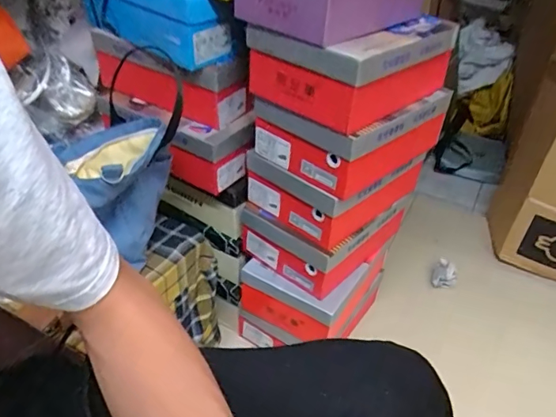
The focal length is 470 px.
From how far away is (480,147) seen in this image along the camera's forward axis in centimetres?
160.1

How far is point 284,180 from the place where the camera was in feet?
2.702

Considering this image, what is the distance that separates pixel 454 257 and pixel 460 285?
7.9 cm

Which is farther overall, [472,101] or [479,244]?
[472,101]

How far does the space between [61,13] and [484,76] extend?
1285mm

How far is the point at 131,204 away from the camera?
0.747 meters

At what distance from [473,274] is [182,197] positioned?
82.1 centimetres

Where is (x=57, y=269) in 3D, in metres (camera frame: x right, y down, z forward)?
(-0.138, 0.038, 0.300)

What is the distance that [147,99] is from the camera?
93.7 cm

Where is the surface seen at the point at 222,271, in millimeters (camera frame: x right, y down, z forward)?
(-120, 138, 1029)

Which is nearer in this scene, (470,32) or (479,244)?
(479,244)

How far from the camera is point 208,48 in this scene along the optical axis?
0.813m

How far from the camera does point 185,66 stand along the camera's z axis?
2.690ft

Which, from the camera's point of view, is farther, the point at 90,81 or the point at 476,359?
the point at 476,359

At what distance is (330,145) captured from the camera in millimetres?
708

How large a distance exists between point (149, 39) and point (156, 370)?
68.9cm

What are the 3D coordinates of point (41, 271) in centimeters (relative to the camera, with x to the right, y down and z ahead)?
(-14.5, 3.8, 29.4)

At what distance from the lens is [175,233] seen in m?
0.858

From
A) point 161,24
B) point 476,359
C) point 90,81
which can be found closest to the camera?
point 161,24

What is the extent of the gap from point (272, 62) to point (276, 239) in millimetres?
319

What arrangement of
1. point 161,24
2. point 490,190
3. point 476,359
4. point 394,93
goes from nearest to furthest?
1. point 394,93
2. point 161,24
3. point 476,359
4. point 490,190

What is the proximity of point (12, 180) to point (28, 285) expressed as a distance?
0.069 m

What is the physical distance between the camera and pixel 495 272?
127.6cm
